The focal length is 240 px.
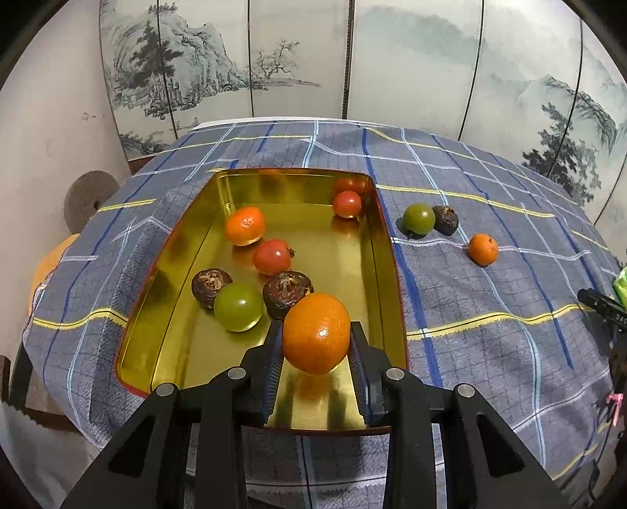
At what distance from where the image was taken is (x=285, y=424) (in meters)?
0.132

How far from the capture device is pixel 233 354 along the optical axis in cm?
16.2

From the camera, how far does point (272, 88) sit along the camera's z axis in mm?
842

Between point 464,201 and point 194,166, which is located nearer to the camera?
point 464,201

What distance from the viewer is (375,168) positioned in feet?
1.143

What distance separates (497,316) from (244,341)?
0.214 metres

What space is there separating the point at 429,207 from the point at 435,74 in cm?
80.1

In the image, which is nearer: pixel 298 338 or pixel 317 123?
pixel 298 338

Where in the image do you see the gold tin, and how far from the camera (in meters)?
(386, 251), 0.180 meters

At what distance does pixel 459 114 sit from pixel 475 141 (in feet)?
0.458

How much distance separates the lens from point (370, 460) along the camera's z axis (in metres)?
0.114

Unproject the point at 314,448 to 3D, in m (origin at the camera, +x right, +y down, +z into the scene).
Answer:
(0.000, 0.117, 0.121)

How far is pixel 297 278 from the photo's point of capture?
0.178m

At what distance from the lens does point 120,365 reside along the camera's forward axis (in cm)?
10.2

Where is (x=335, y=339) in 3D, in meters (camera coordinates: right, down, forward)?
(0.009, 0.031, 0.097)

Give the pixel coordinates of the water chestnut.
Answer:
(287, 289)

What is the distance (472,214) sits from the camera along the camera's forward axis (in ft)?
0.936

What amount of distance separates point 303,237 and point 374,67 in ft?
2.672

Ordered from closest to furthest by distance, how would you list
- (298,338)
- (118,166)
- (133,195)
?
(298,338) → (133,195) → (118,166)
